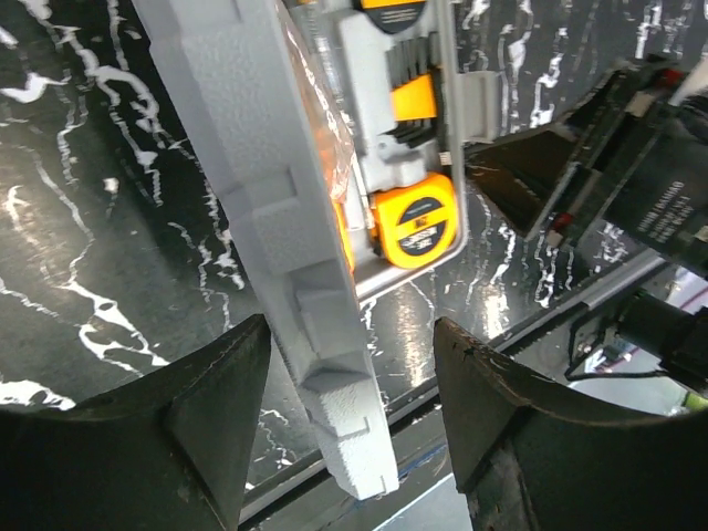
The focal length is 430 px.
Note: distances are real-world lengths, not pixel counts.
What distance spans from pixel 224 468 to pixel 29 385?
19.0 centimetres

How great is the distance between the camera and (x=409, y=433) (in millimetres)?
418

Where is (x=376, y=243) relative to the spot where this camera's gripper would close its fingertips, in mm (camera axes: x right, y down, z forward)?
(16, -36, 131)

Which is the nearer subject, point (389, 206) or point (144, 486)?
point (144, 486)

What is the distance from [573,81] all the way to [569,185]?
0.530 ft

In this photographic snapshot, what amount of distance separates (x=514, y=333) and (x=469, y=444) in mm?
370

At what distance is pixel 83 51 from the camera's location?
179mm

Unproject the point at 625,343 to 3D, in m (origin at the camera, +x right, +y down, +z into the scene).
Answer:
(0.366, 0.100, 0.580)

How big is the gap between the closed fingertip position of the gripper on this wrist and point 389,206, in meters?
0.126

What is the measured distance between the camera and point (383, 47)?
0.223 meters

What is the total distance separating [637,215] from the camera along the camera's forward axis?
21.3cm

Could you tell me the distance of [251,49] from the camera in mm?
94

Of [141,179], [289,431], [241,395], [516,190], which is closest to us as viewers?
[241,395]

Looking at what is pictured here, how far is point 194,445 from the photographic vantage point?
0.080m

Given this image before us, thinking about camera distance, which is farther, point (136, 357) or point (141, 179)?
point (136, 357)

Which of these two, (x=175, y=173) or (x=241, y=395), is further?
(x=175, y=173)

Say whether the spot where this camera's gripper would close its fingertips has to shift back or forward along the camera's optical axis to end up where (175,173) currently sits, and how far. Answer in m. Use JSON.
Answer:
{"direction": "forward", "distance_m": 0.068}

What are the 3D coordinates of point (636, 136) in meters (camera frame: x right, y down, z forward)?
(0.127, -0.060, 0.192)

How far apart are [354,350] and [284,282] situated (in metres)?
0.032

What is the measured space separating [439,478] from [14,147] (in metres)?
0.479

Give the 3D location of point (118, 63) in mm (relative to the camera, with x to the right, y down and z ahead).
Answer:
(-104, -90, 187)

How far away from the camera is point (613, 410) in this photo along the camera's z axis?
0.070m

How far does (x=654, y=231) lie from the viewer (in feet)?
0.687

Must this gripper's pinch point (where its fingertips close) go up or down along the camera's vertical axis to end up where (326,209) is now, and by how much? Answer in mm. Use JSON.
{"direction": "up", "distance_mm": 35}

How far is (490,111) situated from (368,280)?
133mm

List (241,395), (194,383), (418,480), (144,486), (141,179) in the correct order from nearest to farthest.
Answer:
(144,486)
(194,383)
(241,395)
(141,179)
(418,480)

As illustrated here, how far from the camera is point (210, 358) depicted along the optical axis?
100 mm
